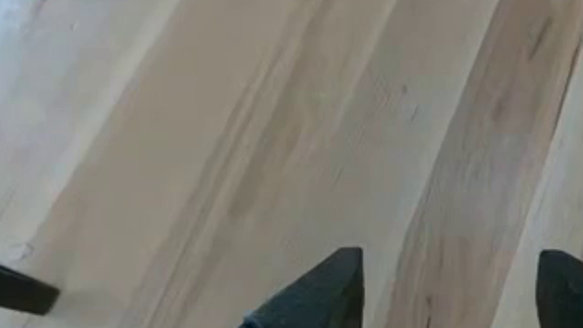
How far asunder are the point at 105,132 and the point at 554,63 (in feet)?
0.645

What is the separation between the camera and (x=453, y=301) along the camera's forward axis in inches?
8.82

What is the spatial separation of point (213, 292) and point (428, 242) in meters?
0.085

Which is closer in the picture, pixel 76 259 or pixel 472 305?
pixel 472 305

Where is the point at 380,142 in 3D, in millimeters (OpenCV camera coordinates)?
(38, -9, 250)

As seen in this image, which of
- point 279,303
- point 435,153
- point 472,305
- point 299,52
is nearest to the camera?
point 279,303

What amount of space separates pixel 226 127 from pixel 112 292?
0.256 feet

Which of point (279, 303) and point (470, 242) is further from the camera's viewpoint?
point (470, 242)

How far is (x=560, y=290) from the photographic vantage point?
0.284 feet

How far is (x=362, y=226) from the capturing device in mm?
239

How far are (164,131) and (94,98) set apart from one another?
1.33 inches

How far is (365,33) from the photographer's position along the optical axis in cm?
26.8

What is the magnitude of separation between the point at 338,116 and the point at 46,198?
12.1cm

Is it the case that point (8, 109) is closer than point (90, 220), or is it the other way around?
point (90, 220)

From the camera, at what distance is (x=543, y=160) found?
0.238 m

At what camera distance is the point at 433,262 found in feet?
0.755

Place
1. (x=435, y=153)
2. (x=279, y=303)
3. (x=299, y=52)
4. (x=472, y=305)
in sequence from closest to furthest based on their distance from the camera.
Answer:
(x=279, y=303) < (x=472, y=305) < (x=435, y=153) < (x=299, y=52)

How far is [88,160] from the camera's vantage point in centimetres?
26.1

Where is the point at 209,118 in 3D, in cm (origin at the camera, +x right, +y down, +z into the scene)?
(-3.3, -1.9, 26.2)

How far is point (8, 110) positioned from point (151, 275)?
96 millimetres

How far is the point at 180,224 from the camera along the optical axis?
248 mm

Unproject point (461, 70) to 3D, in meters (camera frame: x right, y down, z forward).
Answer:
(0.075, -0.042, 0.257)

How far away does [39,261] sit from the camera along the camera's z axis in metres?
0.249
